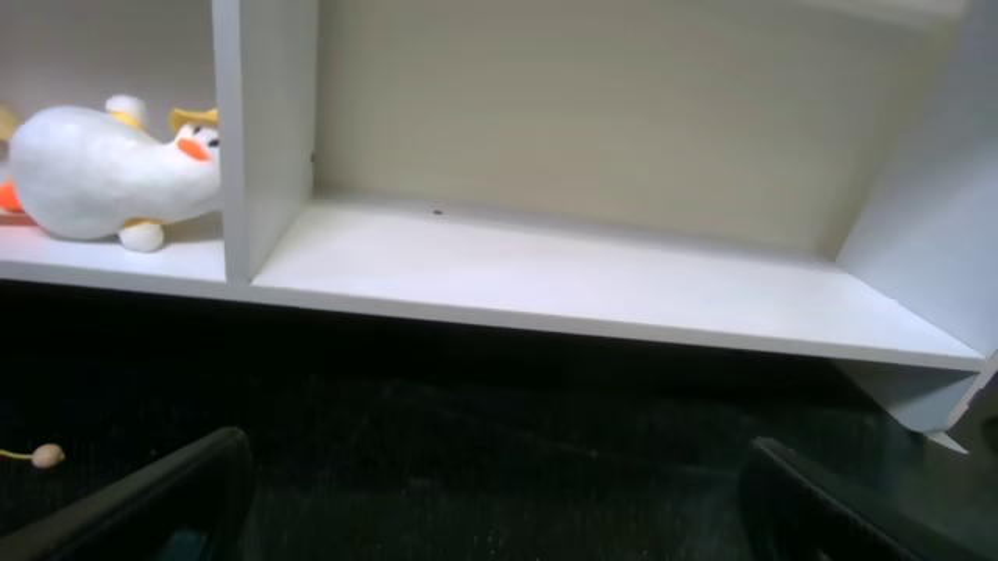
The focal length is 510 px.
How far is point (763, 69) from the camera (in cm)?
45.3
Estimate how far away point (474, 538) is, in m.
0.275
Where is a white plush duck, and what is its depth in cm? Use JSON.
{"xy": [105, 181], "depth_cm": 27.7}
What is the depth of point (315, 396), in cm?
35.4
